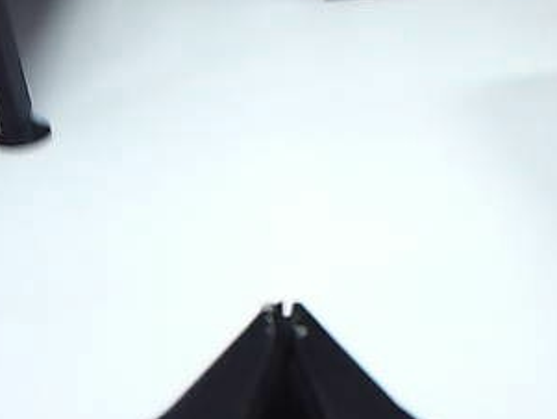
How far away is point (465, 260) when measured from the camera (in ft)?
1.06

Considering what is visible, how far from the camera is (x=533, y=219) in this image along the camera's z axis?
34.1cm

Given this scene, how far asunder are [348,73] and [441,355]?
0.22 metres

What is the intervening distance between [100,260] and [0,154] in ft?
0.36

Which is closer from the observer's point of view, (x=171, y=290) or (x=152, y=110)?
(x=171, y=290)

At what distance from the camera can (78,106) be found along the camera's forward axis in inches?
17.78

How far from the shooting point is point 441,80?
0.45 m

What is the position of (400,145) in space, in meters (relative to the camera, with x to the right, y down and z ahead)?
(0.058, -0.030, 0.396)

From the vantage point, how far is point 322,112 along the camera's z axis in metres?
0.43

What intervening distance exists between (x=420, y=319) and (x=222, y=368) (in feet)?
0.66

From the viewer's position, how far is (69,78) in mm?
481

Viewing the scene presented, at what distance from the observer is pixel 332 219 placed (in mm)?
351

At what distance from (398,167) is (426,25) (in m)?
0.16

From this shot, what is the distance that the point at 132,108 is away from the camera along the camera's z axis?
448 millimetres

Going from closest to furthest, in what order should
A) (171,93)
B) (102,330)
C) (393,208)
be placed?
1. (102,330)
2. (393,208)
3. (171,93)

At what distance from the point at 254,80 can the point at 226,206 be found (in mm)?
124

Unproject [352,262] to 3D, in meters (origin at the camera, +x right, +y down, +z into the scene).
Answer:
(0.029, 0.020, 0.327)

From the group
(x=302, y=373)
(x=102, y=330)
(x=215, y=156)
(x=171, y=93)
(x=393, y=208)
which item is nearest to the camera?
(x=302, y=373)

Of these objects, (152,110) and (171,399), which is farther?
(152,110)

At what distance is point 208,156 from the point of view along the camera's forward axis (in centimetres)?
40.0

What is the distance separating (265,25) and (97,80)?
0.12m

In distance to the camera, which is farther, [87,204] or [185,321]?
[87,204]

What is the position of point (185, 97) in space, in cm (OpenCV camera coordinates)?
(-5.0, -6.1, 45.4)
